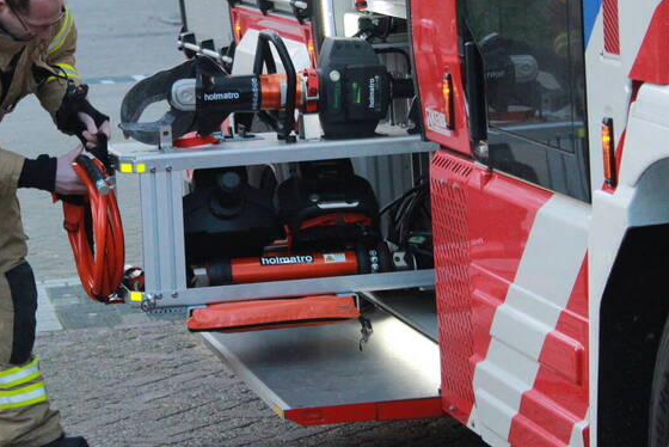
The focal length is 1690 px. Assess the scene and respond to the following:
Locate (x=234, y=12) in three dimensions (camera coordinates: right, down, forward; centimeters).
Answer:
(-43, -92, 732)

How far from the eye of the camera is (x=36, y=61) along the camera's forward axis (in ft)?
17.8

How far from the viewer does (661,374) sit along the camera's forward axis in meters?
3.35

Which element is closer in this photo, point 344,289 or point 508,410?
point 508,410

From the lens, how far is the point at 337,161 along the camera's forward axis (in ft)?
17.4

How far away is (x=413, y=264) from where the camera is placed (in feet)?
17.1

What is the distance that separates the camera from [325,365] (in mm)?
5259

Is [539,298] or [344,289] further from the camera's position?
[344,289]

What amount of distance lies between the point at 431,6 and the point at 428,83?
9.9 inches

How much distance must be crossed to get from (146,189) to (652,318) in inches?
70.3

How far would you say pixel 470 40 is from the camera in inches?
169

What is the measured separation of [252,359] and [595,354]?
6.49ft

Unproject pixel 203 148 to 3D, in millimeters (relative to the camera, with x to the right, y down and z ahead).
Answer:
(-381, -217, 4896)

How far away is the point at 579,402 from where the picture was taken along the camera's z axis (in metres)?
3.79

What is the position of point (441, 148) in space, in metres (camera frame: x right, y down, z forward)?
(0.30, -0.21, 4.74)

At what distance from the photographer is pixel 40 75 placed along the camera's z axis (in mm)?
5510

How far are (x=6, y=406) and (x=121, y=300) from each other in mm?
718

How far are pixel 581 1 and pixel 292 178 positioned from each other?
1820 mm

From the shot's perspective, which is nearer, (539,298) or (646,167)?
(646,167)

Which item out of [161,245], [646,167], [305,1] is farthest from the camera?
[305,1]

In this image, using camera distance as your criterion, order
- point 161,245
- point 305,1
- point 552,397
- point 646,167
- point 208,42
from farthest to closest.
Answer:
point 208,42 > point 305,1 > point 161,245 > point 552,397 > point 646,167

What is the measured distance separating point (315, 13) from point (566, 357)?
245cm

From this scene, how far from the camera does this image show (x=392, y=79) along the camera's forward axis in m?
5.42
